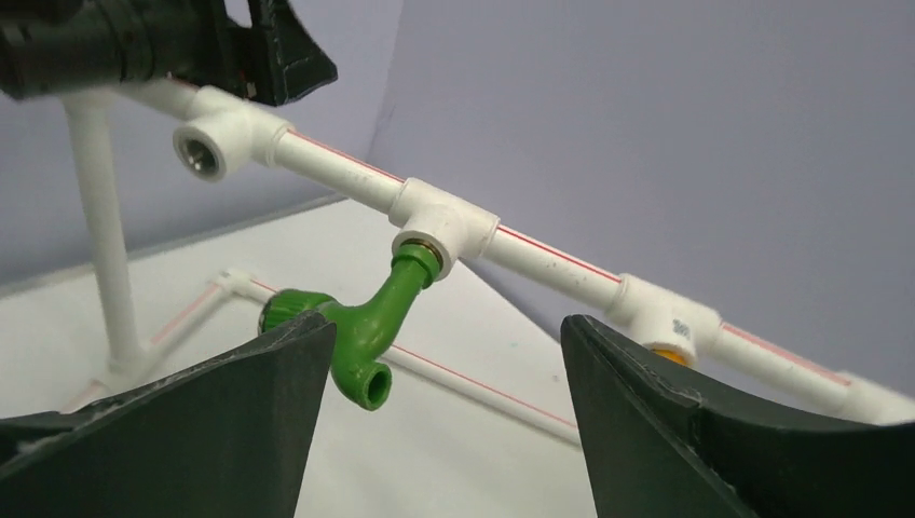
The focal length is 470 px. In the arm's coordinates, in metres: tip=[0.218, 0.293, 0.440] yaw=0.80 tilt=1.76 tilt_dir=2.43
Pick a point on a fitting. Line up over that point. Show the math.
Fitting: pixel (439, 220)
Where the gripper would land: below the picture
Error right in the picture ≈ 0.009 m
Error up in the picture ≈ 0.119 m
Picture right, in the arm's axes = (cos(yaw), sin(yaw)) = (cos(0.80), sin(0.80)) = (0.697, 0.717)
Picture up, in the arm's axes = (-sin(yaw), cos(yaw)) = (-0.717, 0.697)
Move = error right × picture right + error up × picture up = 0.009 × (0.697, 0.717) + 0.119 × (-0.717, 0.697) = (-0.079, 0.089) m
New position = tip + move = (0.218, 0.293) + (-0.079, 0.089) = (0.139, 0.382) m
Distance to move = √((-0.079)² + 0.089²) = 0.119 m
Lined up already (within 0.02 m)? 0.119 ≥ 0.02, so no
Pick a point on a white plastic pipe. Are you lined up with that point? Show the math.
White plastic pipe: pixel (86, 105)
Where the gripper would land: below the picture
Error right in the picture ≈ -0.237 m
Error up in the picture ≈ 0.209 m
Picture right, in the arm's axes = (cos(yaw), sin(yaw)) = (cos(0.80), sin(0.80)) = (0.697, 0.717)
Picture up, in the arm's axes = (-sin(yaw), cos(yaw)) = (-0.717, 0.697)
Move = error right × picture right + error up × picture up = -0.237 × (0.697, 0.717) + 0.209 × (-0.717, 0.697) = (-0.315, -0.024) m
New position = tip + move = (0.218, 0.293) + (-0.315, -0.024) = (-0.097, 0.269) m
Distance to move = √((-0.315)² + (-0.024)²) = 0.316 m
Lined up (within 0.02 m)? 0.316 ≥ 0.02, so no
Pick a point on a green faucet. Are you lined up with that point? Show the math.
Green faucet: pixel (370, 323)
Where the gripper would land: below the picture
Error right in the picture ≈ -0.017 m
Error up in the picture ≈ 0.048 m
Picture right, in the arm's axes = (cos(yaw), sin(yaw)) = (cos(0.80), sin(0.80)) = (0.697, 0.717)
Picture up, in the arm's axes = (-sin(yaw), cos(yaw)) = (-0.717, 0.697)
Move = error right × picture right + error up × picture up = -0.017 × (0.697, 0.717) + 0.048 × (-0.717, 0.697) = (-0.046, 0.021) m
New position = tip + move = (0.218, 0.293) + (-0.046, 0.021) = (0.172, 0.314) m
Distance to move = √((-0.046)² + 0.021²) = 0.051 m
Lined up (within 0.02 m)? 0.051 ≥ 0.02, so no
